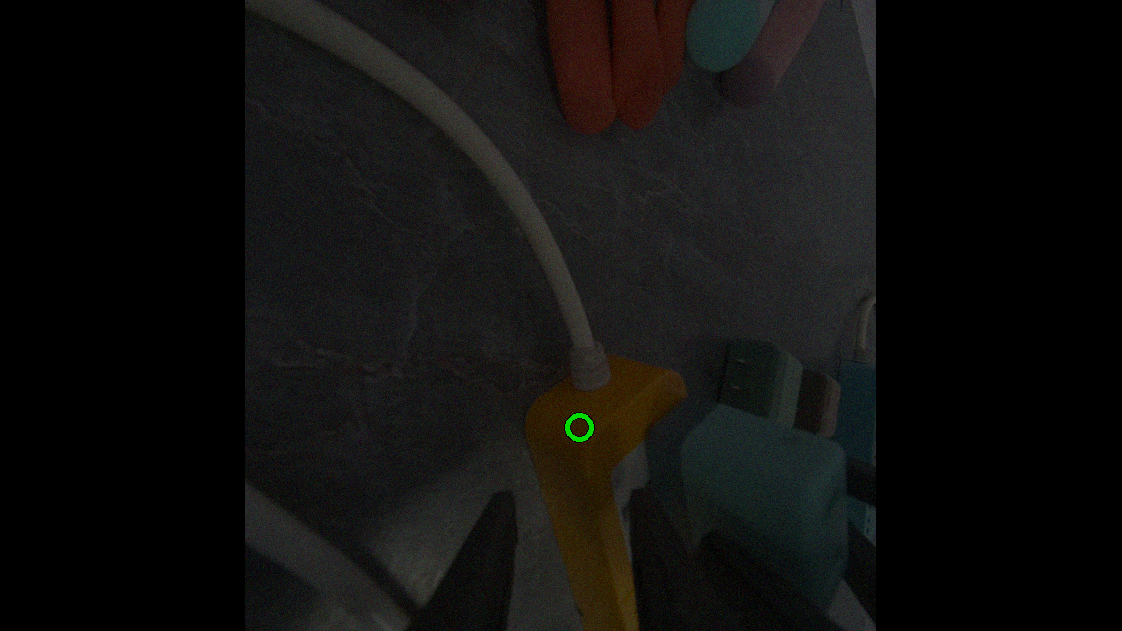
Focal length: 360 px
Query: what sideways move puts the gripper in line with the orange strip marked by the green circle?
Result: right 0.5 cm
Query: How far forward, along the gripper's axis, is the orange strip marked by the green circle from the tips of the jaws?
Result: 1.7 cm
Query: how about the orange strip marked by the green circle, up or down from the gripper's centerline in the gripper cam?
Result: up
